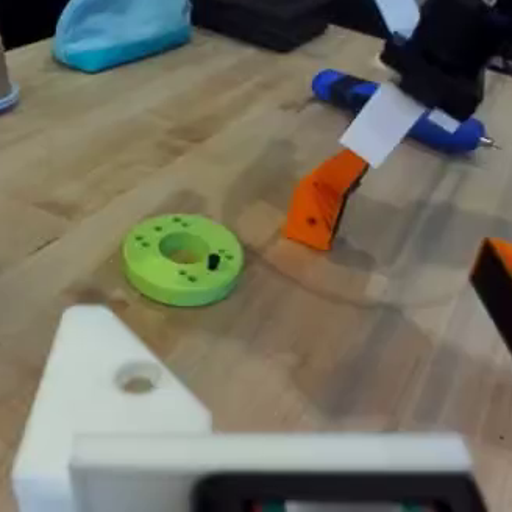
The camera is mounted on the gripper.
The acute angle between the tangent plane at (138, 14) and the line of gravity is 27 degrees.
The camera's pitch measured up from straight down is 52 degrees.
